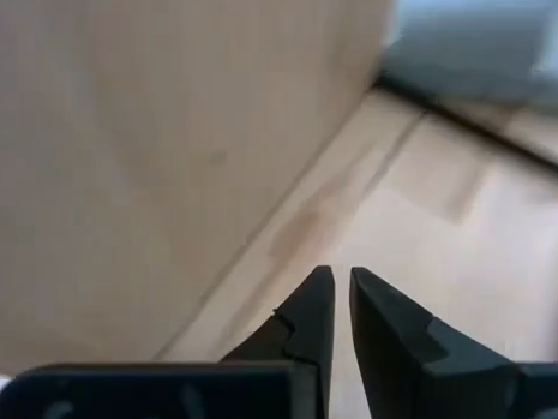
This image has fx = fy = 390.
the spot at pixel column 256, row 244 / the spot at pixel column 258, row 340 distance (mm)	103
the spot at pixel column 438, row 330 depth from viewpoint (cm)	7
